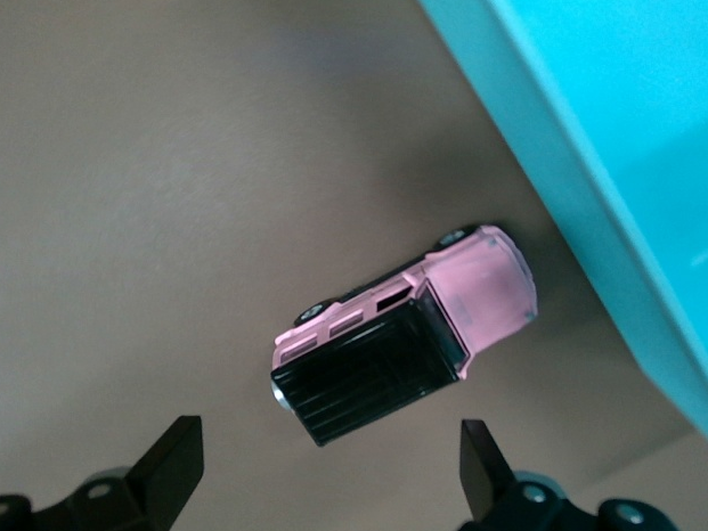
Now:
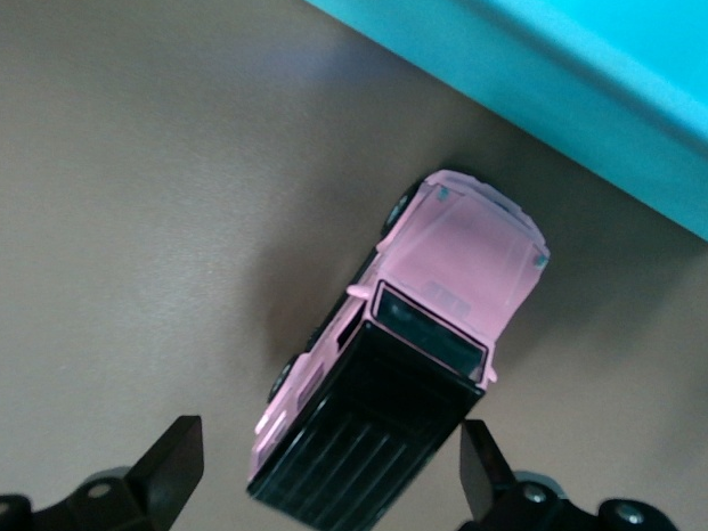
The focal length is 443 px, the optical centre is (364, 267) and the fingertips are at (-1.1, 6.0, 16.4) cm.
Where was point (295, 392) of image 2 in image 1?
[328, 325]
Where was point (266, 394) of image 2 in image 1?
[290, 320]
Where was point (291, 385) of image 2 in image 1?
[324, 319]
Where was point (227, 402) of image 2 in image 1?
[247, 314]
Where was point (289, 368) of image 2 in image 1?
[321, 307]
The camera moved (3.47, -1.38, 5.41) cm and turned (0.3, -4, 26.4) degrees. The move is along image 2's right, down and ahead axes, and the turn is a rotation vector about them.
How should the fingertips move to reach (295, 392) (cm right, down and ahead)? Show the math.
Match in image 1: (328, 325)
Lens distortion: small
Corrected for the turn = (328, 325) rotated by (-0.3, 4, -26.4) degrees = (388, 330)
Disparity in x = 388 − 295 = 93 px
Pixels from centre = 388 − 364 = 24 px
Depth = (focal length × move right − pixels from centre × move ahead) ÷ disparity = (443 × 3.47 − 24 × 5.41) ÷ 93 = (1537.21 − 129.84) ÷ 93 = 1407.37 ÷ 93 = 15.1 cm
Right of the camera = (x − centre x) × depth ÷ focal length = (295 − 364) × 15.1 ÷ 443 = -2.4 cm
Down from the camera = (y − centre y) × depth ÷ focal length = (392 − 267) × 15.1 ÷ 443 = 4.3 cm
Offset = (right, down, depth) − fingertips = (-2.4, 4.3, 15.1) − (-1.1, 6.0, 16.4) = (-1.3, -1.7, -1.3) cm
Between the fingers? maybe
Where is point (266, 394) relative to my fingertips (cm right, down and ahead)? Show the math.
Match in image 1: (290, 320)
Lens distortion: small
Corrected for the turn = (290, 320) rotated by (-0.3, 4, -26.4) degrees = (352, 342)
Disparity in x = 352 − 266 = 86 px
Pixels from centre = 352 − 364 = -12 px
Depth = (focal length × move right − pixels from centre × move ahead) ÷ disparity = (443 × 3.47 − (-12) × 5.41) ÷ 86 = (1537.21 − (-64.92)) ÷ 86 = 1602.13 ÷ 86 = 18.6 cm
Right of the camera = (x − centre x) × depth ÷ focal length = (266 − 364) × 18.6 ÷ 443 = -4.1 cm
Down from the camera = (y − centre y) × depth ÷ focal length = (394 − 267) × 18.6 ÷ 443 = 5.3 cm
Offset = (right, down, depth) − fingertips = (-4.1, 5.3, 18.6) − (-1.1, 6.0, 16.4) = (-3.0, -0.7, 2.2) cm
Between the fingers? no
